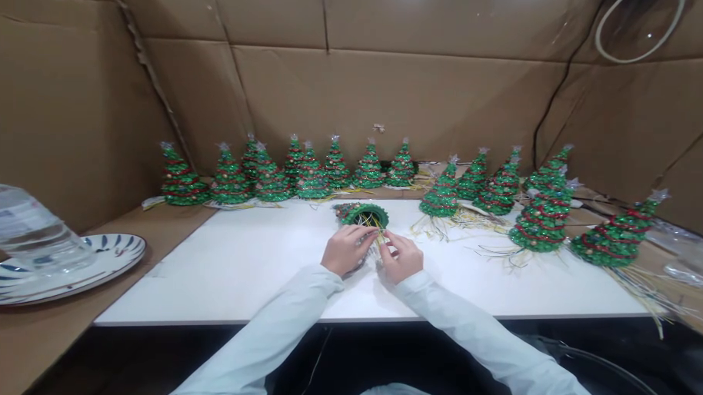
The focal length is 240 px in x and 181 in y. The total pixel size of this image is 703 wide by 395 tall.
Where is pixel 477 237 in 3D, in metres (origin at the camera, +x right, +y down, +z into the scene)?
(0.286, 0.118, 0.507)

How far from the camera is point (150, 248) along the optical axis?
1.669ft

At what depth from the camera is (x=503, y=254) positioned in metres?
0.442

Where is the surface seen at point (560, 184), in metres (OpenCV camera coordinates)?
(0.452, -0.039, 0.475)

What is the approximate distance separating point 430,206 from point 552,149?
56.9 cm

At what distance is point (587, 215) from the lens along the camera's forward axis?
58.0 centimetres

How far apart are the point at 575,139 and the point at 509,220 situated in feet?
1.406

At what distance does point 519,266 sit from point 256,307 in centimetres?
46.3

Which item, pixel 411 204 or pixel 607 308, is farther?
pixel 411 204

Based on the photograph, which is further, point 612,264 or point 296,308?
point 612,264

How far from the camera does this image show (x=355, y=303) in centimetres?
34.9

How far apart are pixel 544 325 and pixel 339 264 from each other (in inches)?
37.45

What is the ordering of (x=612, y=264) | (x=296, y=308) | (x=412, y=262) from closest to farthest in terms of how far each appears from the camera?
(x=296, y=308) → (x=412, y=262) → (x=612, y=264)

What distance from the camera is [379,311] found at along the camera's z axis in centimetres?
33.1

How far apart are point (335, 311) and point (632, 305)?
1.549ft

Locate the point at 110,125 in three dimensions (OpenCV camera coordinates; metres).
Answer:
(-0.485, -0.194, 0.584)

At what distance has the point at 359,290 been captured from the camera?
1.225 feet

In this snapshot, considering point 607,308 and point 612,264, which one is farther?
point 612,264

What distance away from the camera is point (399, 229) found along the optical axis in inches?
21.49

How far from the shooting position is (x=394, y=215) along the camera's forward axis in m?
0.620

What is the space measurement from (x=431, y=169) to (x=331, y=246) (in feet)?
2.495

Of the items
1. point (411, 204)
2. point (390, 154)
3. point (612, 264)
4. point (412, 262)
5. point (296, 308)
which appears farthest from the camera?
point (390, 154)

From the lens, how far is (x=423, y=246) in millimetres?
483
